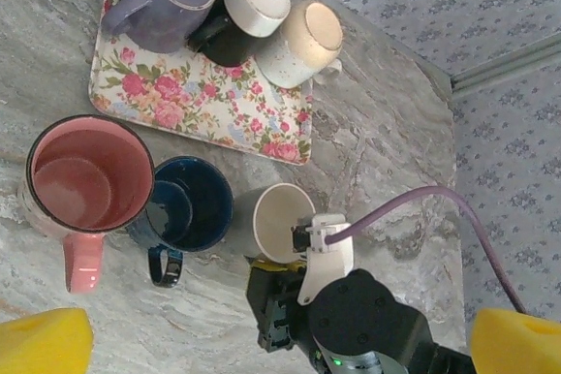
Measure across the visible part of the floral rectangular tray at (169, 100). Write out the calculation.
Actual size ≈ 29.6 cm
Edge pixels: (92, 66), (310, 121)
Size in pixels = √((310 − 92)² + (121 − 66)²) = 225 px
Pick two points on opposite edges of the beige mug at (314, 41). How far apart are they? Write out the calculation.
Actual size ≈ 11.7 cm
Edge pixels: (279, 86), (335, 16)
Size in pixels = √((335 − 279)² + (86 − 16)²) = 90 px
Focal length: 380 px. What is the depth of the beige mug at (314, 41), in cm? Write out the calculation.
Distance from the camera = focal length × actual size / size in pixels = 380 × 11.7 / 90 = 49.4 cm
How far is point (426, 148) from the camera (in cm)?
76.4
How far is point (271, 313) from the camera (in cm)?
32.8
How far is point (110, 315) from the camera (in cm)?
37.1
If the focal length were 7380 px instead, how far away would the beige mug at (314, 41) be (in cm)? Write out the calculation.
Distance from the camera = focal length × actual size / size in pixels = 7380 × 11.7 / 90 = 959.4 cm
